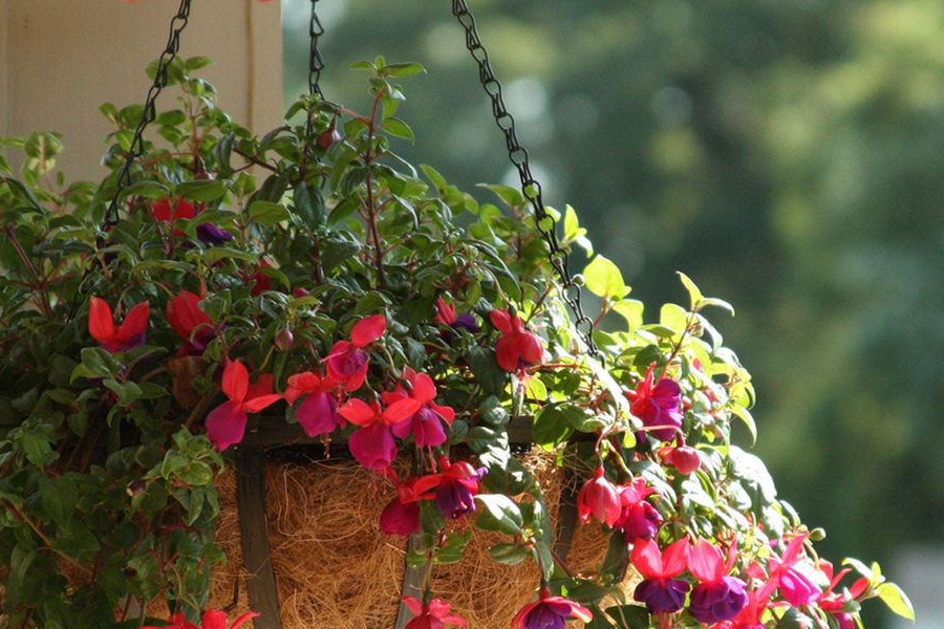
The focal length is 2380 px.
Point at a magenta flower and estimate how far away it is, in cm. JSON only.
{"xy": [238, 405], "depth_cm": 131.1}
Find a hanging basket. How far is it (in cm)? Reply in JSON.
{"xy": [363, 590], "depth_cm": 142.4}
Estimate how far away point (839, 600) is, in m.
1.483
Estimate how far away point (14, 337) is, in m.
1.480
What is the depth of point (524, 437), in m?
1.413
